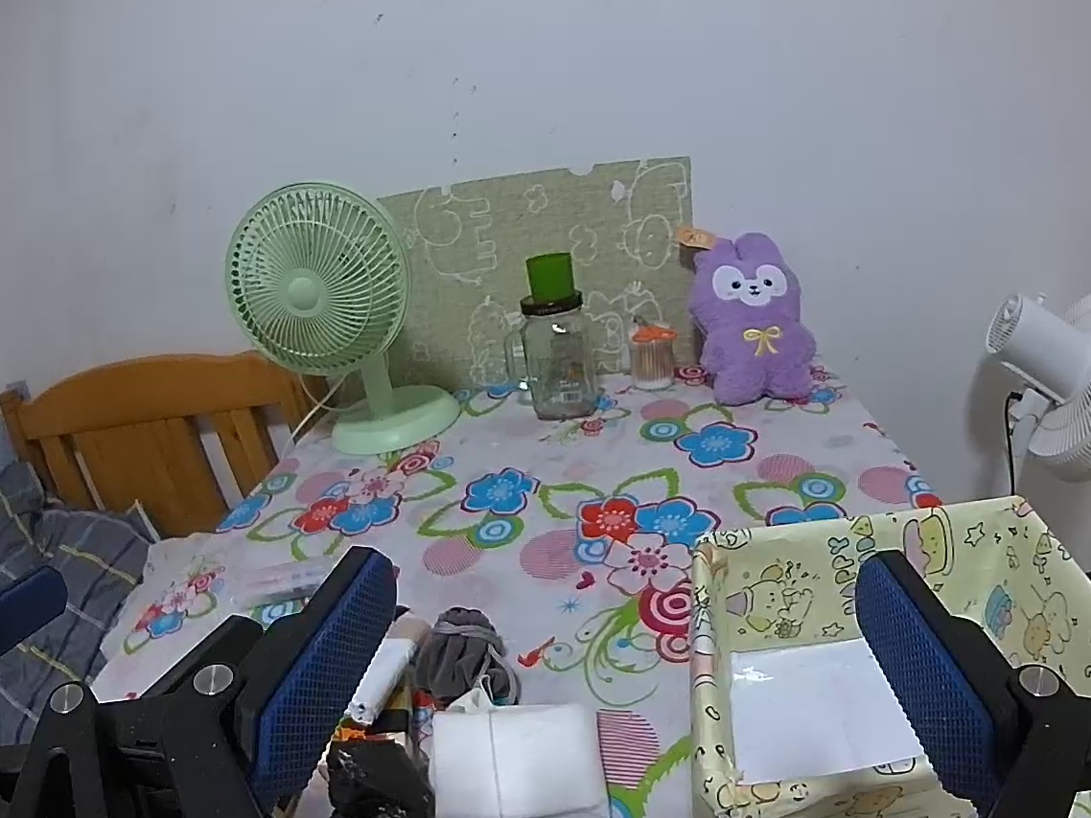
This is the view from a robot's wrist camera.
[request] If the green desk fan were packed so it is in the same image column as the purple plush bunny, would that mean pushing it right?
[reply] Yes.
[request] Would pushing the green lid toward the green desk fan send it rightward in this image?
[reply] No.
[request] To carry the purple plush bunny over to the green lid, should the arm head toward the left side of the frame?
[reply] Yes.
